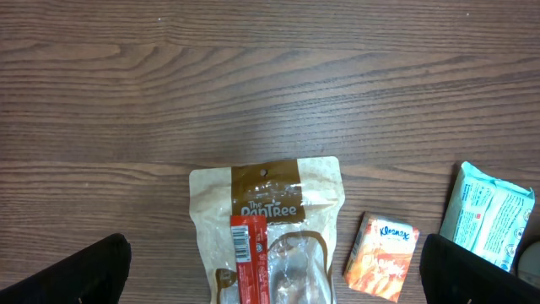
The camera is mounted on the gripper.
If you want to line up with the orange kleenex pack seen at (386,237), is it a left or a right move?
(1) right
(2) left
1
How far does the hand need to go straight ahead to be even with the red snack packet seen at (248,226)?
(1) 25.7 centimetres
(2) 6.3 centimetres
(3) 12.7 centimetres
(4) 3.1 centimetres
3
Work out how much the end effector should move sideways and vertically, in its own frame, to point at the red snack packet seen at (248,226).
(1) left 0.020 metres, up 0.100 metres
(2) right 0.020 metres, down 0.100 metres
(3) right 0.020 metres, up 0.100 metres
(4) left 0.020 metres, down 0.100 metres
4
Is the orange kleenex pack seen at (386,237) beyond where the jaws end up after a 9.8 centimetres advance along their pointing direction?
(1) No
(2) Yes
2
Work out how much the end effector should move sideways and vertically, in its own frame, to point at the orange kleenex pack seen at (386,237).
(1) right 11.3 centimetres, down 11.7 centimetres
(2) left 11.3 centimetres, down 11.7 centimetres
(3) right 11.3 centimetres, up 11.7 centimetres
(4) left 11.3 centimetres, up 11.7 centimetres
1
